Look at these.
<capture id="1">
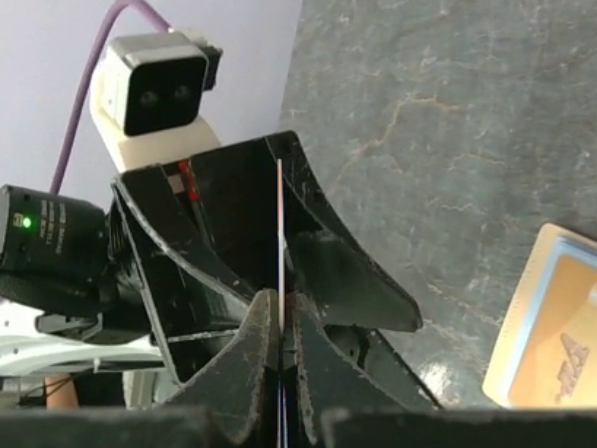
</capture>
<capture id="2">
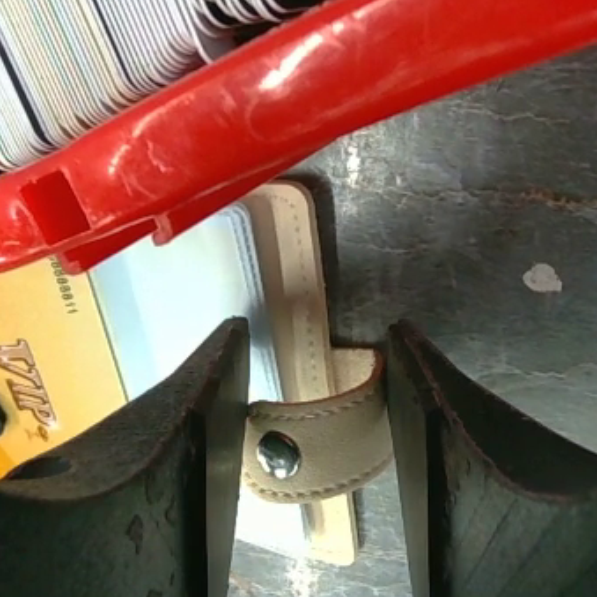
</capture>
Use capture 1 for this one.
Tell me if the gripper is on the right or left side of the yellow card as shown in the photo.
Left.

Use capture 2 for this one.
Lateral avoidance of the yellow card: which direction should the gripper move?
Right.

